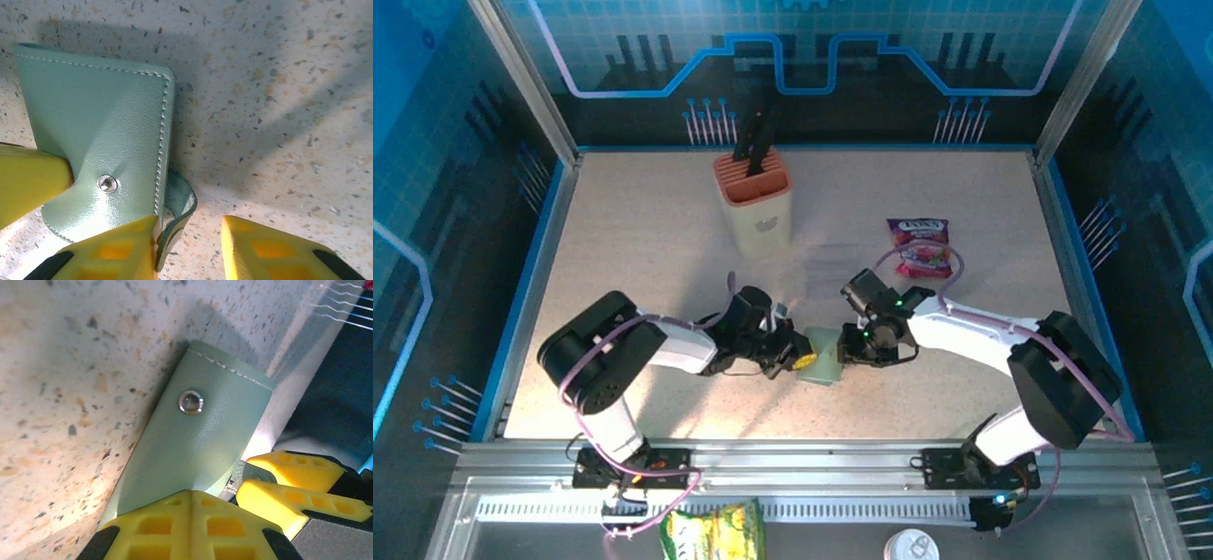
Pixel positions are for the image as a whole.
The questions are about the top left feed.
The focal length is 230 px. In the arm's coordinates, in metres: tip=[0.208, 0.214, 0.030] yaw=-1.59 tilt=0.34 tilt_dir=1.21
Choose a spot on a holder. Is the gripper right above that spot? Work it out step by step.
Holder: at (99, 111)
Going straight down, the gripper lands at: (200, 208)
Offset right in the picture ≈ -0.041 m
Offset up in the picture ≈ 0.045 m
Picture right, in the arm's axes = (cos(yaw), sin(yaw)) = (cos(-1.59), sin(-1.59)) = (-0.019, -1.000)
Picture up, in the arm's axes = (-sin(yaw), cos(yaw)) = (1.000, -0.019)
Move = offset right × picture right + offset up × picture up = -0.041 × (-0.019, -1.000) + 0.045 × (1.000, -0.019) = (0.046, 0.040) m
Goal = tip + move = (0.208, 0.214) + (0.046, 0.040) = (0.254, 0.254) m
Distance to move = √(0.046² + 0.040²) = 0.061 m
Lined up (within 0.02 m)? 0.061 ≥ 0.02, so no
